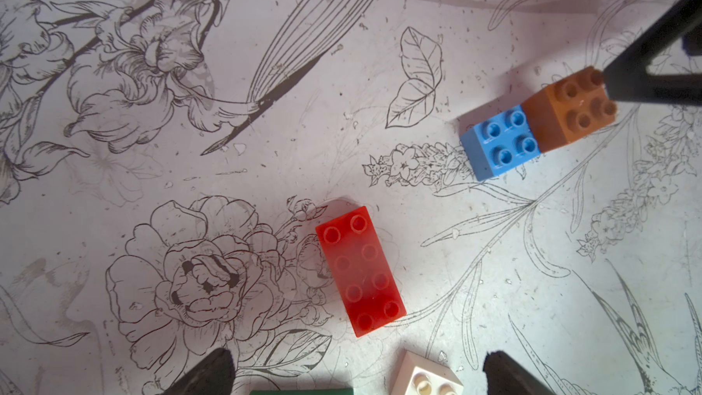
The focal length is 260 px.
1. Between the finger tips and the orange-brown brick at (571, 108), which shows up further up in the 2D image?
The orange-brown brick at (571, 108) is further up in the 2D image.
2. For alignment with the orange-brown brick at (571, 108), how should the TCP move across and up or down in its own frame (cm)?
You'd move 11.3 cm right and 7.4 cm up.
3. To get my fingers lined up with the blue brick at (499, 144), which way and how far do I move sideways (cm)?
Close to 8.3 cm right.
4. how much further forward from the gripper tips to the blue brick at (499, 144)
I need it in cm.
Approx. 9.7 cm.
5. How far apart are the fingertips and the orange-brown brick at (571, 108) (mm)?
roughly 160 mm
